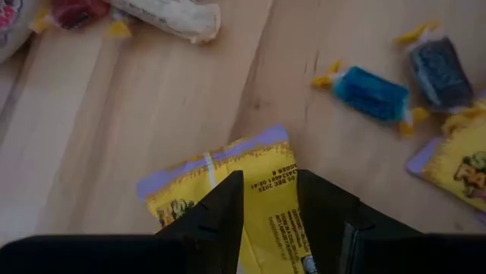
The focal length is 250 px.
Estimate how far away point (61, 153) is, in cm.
14.0
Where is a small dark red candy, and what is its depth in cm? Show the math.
Location: (74, 12)
Edges: (52, 14), (105, 14)
Size in pixels = 105 - 52 = 53 px
Physical size: about 2.8 cm
Depth = focal length * physical size / size in pixels = 250 * 2.8 / 53 = 13.2 cm
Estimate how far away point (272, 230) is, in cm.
10.7
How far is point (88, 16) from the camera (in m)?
0.141
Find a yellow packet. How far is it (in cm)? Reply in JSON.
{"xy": [274, 250], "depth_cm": 10.7}
